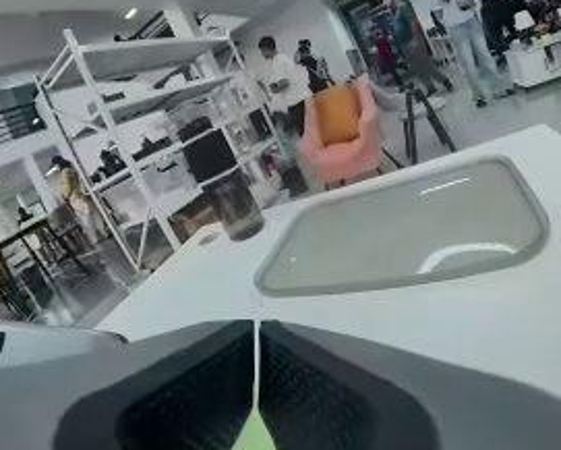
- Where along the depth axis is the dish at pixel column 410, row 227, counting from the camera in centimetres? Round it. Spell it out.
- forty centimetres
- I'm trying to tell which is farther from the camera, the point at column 412, row 307 or the point at column 485, row 86.
- the point at column 485, row 86
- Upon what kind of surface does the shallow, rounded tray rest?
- A white tabletop
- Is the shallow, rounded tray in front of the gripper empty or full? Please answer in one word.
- Empty
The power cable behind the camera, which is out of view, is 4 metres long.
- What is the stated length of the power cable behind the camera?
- 4 metres
- Checking: how far is the point at column 377, row 237 from my camera right now in centimetres? Round it. Spell it out.
- forty-two centimetres
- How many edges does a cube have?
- Twelve edges
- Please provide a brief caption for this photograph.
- A gripper faces a shallow tray and a dark container, with a pink armchair and several people in the background.
